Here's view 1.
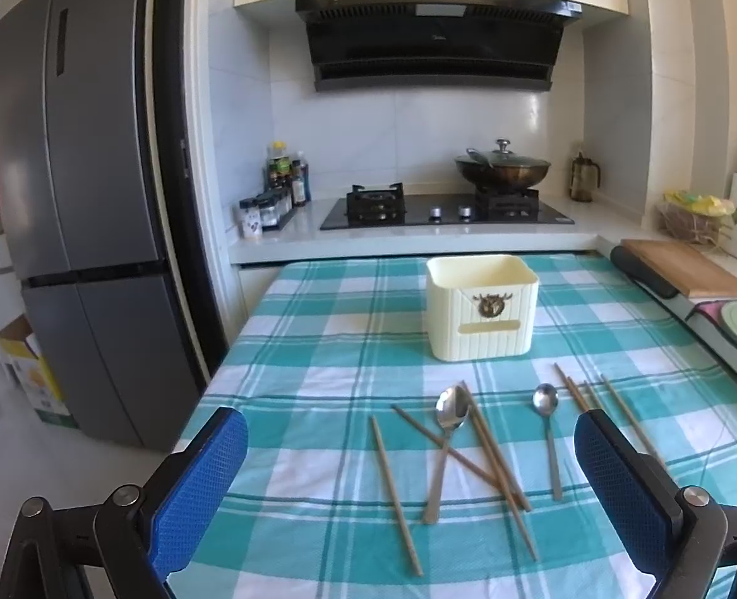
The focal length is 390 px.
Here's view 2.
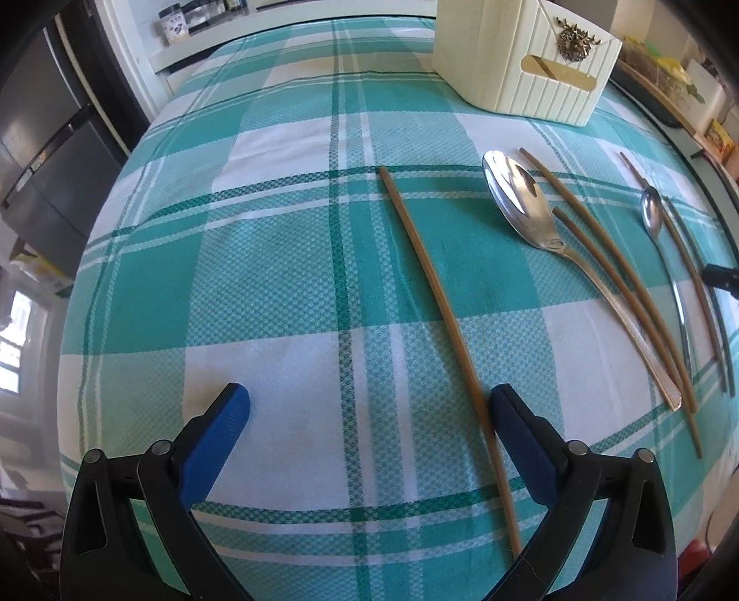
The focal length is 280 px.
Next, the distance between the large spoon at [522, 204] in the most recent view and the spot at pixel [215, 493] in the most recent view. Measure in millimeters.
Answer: 203
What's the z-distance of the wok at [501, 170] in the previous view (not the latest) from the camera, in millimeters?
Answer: 1057
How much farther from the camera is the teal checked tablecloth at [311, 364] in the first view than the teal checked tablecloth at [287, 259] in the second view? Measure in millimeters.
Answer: 470
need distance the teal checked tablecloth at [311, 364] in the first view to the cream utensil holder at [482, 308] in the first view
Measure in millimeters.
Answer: 275
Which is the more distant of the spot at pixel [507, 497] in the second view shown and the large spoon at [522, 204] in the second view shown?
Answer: large spoon at [522, 204] in the second view shown
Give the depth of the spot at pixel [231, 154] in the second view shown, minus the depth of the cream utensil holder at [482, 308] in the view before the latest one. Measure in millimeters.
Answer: -365
